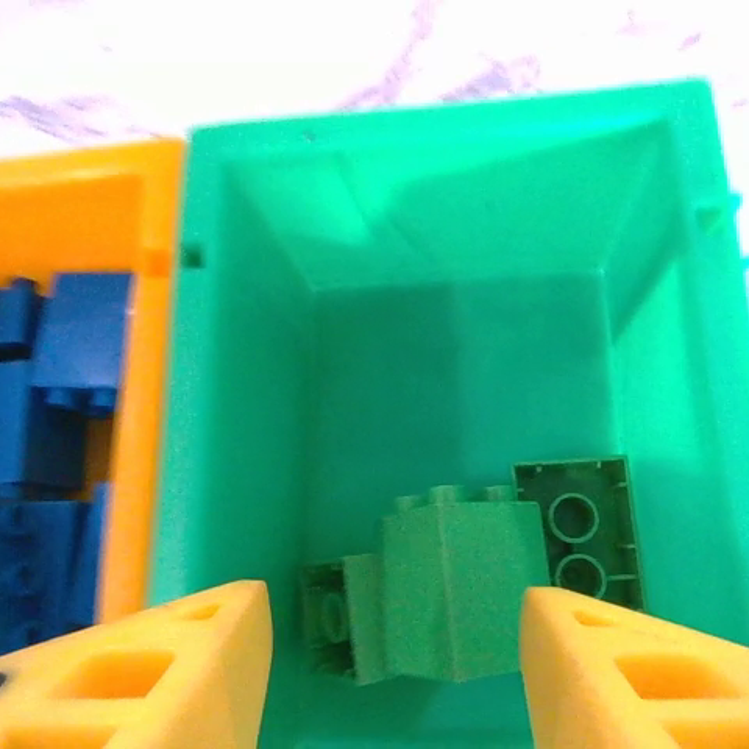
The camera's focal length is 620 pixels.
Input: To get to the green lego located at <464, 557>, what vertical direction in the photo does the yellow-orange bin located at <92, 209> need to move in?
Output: down
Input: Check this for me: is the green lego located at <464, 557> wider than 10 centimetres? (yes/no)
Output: no
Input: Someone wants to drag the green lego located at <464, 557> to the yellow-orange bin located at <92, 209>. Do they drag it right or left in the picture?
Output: left
